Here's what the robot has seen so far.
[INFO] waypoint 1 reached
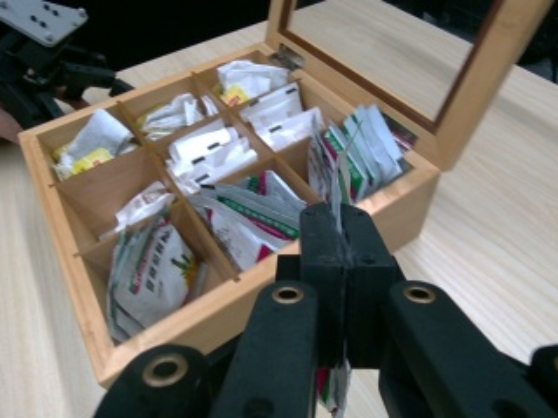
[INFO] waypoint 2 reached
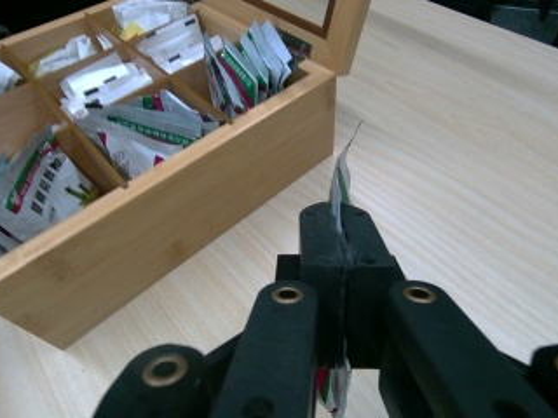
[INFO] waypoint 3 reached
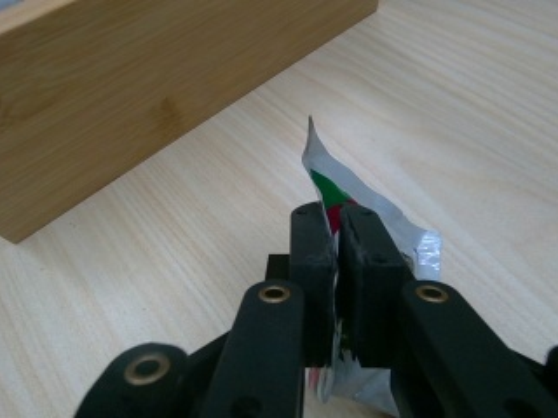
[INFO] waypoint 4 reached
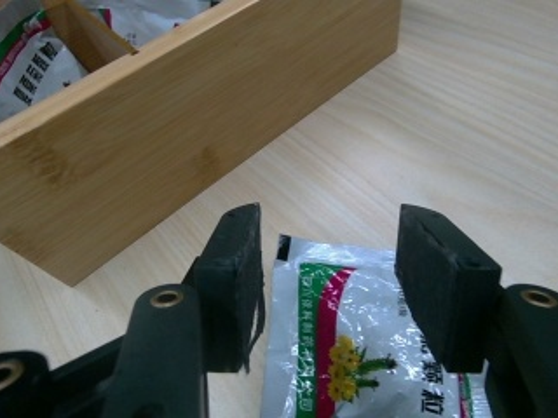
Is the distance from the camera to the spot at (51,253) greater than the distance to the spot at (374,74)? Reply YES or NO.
NO.
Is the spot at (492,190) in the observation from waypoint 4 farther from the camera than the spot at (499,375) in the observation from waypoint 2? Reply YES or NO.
YES.
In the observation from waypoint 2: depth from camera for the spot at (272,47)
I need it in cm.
24.8 cm.
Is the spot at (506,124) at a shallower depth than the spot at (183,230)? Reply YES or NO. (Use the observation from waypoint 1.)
NO.
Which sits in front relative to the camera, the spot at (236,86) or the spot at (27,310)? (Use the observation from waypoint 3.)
The spot at (27,310).
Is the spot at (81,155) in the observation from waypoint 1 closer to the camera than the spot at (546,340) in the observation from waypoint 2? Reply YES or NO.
NO.
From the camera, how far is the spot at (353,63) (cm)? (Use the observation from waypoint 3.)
20.5 cm.
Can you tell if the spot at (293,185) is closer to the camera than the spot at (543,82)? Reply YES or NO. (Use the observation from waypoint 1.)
YES.
